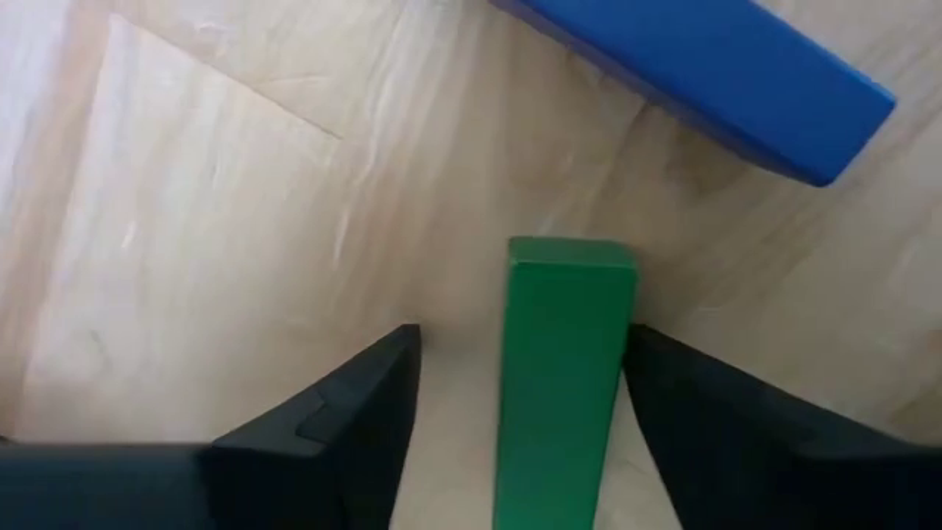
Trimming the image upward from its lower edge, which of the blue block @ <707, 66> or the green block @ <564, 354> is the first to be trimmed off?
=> The green block.
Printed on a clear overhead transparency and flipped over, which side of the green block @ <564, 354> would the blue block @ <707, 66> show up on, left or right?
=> Left.
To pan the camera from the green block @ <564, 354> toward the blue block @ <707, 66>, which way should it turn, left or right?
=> Right.
